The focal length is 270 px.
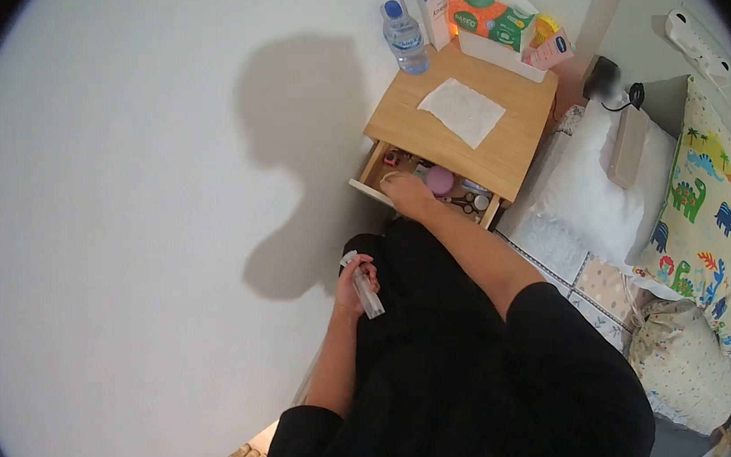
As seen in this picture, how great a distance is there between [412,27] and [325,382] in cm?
72.6

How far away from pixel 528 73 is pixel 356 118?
0.45 m

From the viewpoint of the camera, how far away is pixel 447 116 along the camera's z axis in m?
0.58

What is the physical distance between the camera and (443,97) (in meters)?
0.59

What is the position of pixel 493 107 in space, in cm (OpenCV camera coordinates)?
(29.7, -29.2, 54.8)

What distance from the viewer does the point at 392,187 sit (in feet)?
1.91

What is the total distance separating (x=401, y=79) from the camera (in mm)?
632

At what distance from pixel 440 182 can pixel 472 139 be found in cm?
14.1

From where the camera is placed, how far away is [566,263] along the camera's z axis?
0.48m

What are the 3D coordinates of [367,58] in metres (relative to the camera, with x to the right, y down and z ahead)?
(0.004, -0.367, 0.503)

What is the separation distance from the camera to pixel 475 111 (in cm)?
56.0

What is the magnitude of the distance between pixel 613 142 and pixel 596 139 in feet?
0.13

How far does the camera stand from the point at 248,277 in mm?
553

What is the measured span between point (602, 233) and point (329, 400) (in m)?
0.60

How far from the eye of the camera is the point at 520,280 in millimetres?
331

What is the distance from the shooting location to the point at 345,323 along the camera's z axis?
538 millimetres

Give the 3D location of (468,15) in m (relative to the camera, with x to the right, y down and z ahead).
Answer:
(0.224, -0.480, 0.438)

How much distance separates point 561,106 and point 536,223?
0.43m
